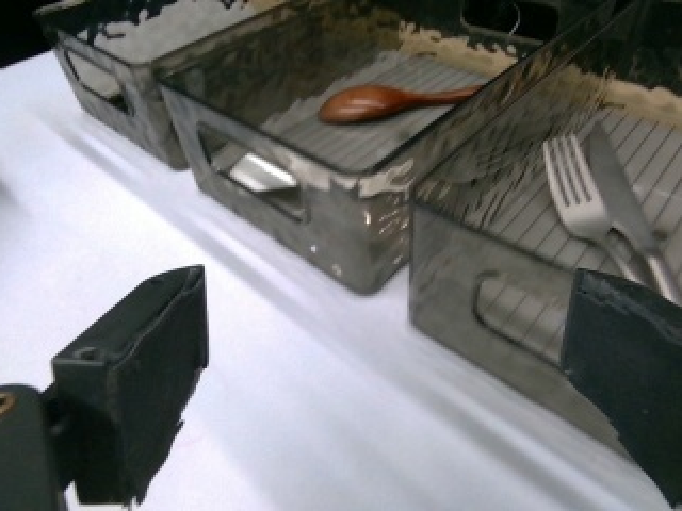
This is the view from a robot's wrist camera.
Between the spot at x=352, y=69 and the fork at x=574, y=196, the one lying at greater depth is the spot at x=352, y=69.
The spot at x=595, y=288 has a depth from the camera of 85 millimetres.
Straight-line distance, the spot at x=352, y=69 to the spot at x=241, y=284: 237 millimetres.
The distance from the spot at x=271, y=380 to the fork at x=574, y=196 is 197 millimetres.
